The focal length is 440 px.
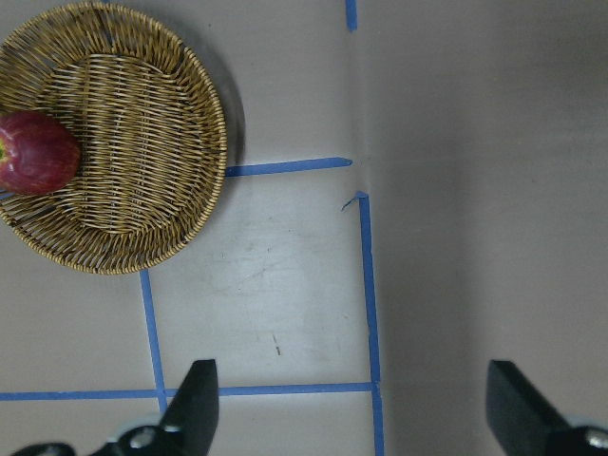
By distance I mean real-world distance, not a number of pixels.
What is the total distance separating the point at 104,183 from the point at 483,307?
40.2 centimetres

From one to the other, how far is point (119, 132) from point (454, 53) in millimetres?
331

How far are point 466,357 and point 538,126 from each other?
0.23m

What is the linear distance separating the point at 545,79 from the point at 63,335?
55.6cm

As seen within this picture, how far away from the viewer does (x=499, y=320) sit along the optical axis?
43.9cm

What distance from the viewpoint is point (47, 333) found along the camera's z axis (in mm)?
488

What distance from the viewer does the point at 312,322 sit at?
0.46 metres

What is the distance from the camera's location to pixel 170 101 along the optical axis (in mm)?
431

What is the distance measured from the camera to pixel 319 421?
47.3cm

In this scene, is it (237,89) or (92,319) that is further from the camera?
(92,319)

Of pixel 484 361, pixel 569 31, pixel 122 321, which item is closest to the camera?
pixel 569 31

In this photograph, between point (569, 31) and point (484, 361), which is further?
point (484, 361)

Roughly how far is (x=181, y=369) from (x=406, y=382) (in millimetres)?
240

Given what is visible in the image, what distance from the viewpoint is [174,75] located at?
0.42m

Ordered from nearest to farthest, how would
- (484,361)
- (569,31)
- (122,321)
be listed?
(569,31), (484,361), (122,321)

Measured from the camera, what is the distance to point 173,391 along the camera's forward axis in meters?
0.48

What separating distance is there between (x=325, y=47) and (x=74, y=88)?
251 mm

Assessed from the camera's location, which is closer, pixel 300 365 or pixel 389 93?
pixel 389 93

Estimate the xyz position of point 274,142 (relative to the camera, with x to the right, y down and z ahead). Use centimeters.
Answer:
(-3.2, -8.6, 43.3)

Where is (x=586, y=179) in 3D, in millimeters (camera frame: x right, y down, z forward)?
(262, -47, 411)

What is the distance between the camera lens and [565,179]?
0.41 metres

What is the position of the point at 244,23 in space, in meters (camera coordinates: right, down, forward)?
(-0.059, -0.196, 0.418)

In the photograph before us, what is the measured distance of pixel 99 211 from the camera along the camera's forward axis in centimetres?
45.4
